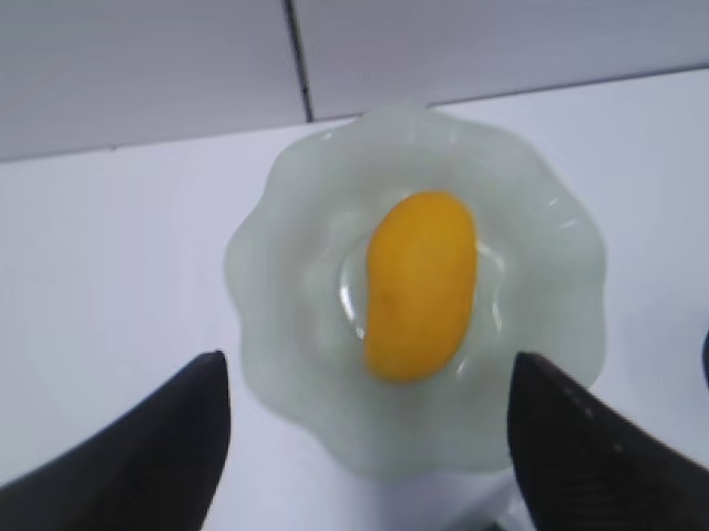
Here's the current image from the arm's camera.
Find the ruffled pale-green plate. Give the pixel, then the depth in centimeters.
(299, 222), 32.9 cm
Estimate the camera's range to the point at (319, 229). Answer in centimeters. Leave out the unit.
34.8
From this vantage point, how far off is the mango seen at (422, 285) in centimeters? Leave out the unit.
30.5
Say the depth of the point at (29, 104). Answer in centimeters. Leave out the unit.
30.0
